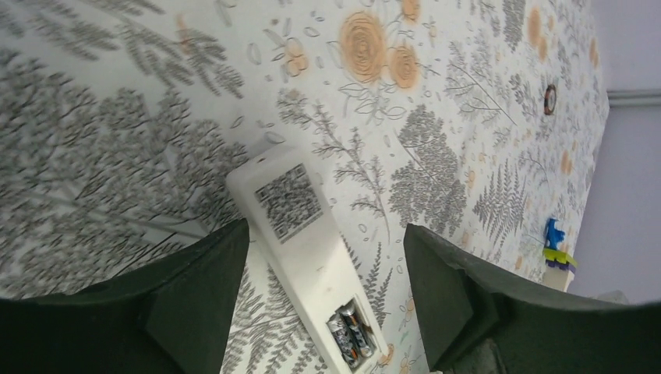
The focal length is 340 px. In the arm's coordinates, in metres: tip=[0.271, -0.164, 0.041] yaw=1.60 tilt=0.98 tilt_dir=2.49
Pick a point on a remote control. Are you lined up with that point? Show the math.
Remote control: at (300, 226)
Where the gripper would land if it went straight down: (309, 227)
Gap right in the image ≈ -0.005 m
Gap up in the image ≈ 0.001 m
Image right, in the arm's axes = (cos(yaw), sin(yaw)) = (cos(1.60), sin(1.60)) = (-0.029, 1.000)
Image up, in the arm's axes = (-sin(yaw), cos(yaw)) = (-1.000, -0.029)
Move = gap right × image right + gap up × image up = -0.005 × (-0.029, 1.000) + 0.001 × (-1.000, -0.029) = (-0.001, -0.005) m
New position = tip + move = (0.271, -0.164) + (-0.001, -0.005) = (0.270, -0.169) m
Length of the move = √((-0.001)² + (-0.005)²) = 0.005 m
Lined up (within 0.02 m)? 0.005 < 0.02, so yes
